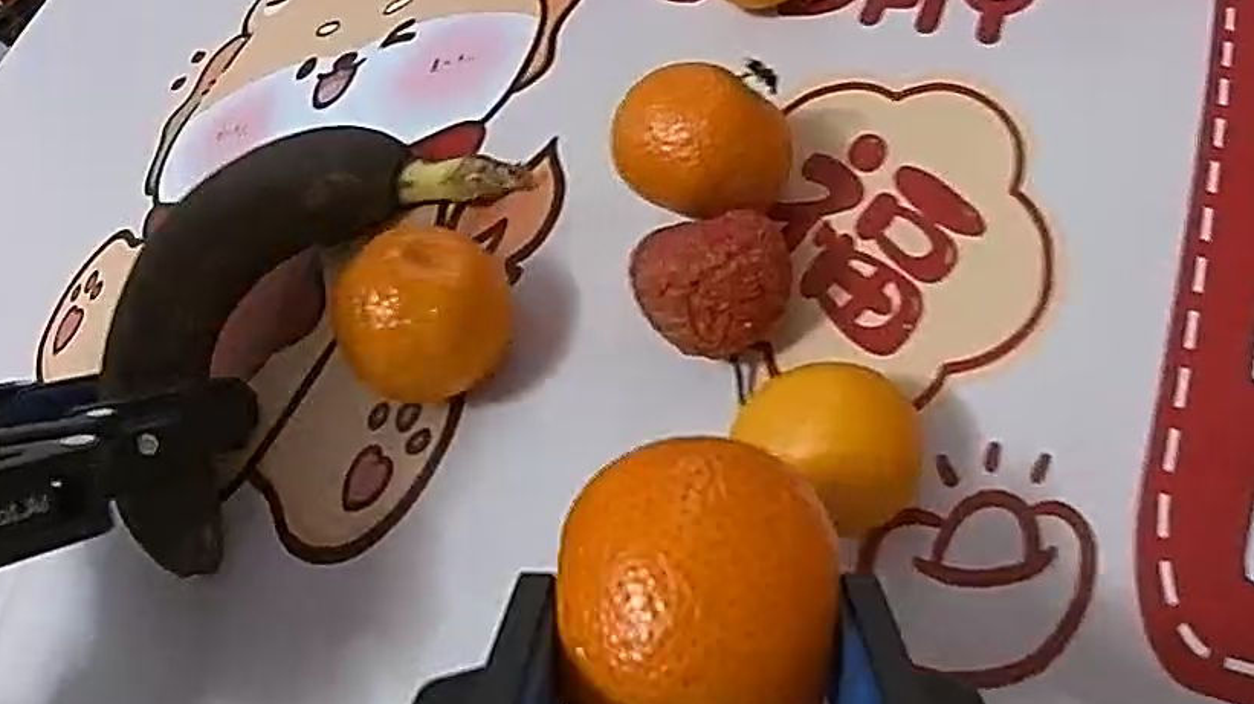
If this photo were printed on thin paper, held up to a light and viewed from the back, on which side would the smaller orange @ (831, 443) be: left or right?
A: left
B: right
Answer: A
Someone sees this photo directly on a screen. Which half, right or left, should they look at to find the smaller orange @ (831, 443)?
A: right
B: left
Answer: A
